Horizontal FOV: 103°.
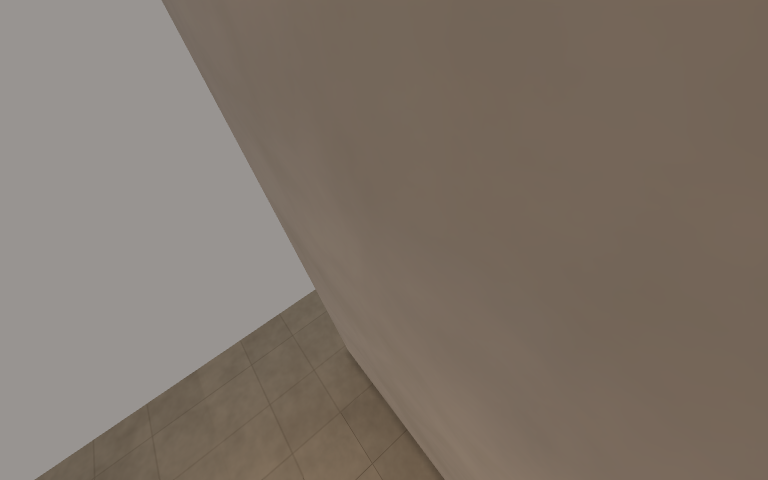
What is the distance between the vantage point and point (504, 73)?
0.146m

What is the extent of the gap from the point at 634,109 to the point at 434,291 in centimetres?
26.6

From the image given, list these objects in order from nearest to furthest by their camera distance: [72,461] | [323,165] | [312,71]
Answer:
[312,71], [323,165], [72,461]

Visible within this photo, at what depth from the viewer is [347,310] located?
3.366 feet

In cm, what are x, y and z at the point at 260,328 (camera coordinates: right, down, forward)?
(-91.0, 65.2, 226.3)

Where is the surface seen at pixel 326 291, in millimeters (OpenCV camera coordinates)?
(-228, 204, 1215)

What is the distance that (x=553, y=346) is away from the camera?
23.0cm

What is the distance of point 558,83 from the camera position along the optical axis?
5.10 inches

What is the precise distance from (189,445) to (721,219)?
2.411 meters

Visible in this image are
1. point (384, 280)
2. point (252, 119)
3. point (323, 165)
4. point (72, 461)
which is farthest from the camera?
point (72, 461)

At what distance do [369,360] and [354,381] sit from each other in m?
0.689

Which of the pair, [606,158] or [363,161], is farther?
[363,161]

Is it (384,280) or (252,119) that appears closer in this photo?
(384,280)

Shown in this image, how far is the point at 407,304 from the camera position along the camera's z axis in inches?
18.21

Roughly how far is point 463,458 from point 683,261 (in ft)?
2.818

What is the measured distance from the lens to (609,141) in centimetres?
12.6

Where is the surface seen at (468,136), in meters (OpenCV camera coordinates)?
(0.051, -0.062, 0.185)

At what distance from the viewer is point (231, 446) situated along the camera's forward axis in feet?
5.735

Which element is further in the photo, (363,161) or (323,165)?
(323,165)

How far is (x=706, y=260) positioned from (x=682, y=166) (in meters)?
0.041

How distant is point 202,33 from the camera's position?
0.572 meters

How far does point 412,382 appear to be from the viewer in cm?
78.1

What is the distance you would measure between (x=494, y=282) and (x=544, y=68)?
15.9 cm
